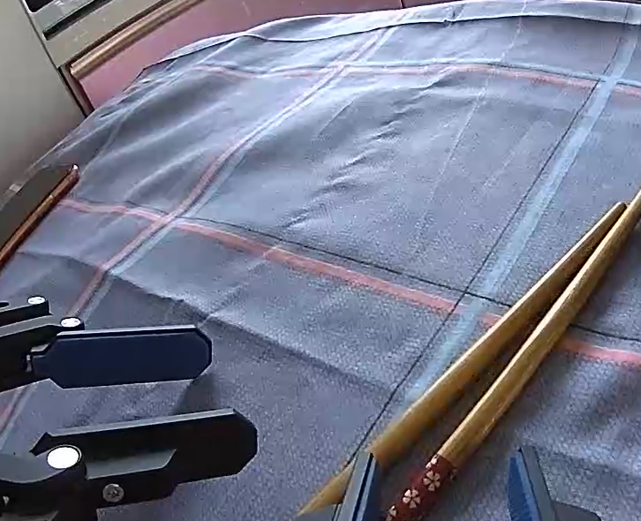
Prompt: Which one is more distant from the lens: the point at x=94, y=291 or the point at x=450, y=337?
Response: The point at x=94, y=291

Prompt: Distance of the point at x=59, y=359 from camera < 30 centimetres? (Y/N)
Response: Y

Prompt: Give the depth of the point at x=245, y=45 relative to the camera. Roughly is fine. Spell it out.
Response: Forty-four centimetres

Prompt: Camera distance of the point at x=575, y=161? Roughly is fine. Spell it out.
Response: Twenty centimetres

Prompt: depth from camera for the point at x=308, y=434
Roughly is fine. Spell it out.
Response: Fifteen centimetres

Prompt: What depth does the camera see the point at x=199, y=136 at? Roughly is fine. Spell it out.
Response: Thirty-four centimetres

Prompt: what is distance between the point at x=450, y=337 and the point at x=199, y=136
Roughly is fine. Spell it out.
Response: Twenty-four centimetres

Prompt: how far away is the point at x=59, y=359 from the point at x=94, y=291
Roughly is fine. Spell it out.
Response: Ten centimetres

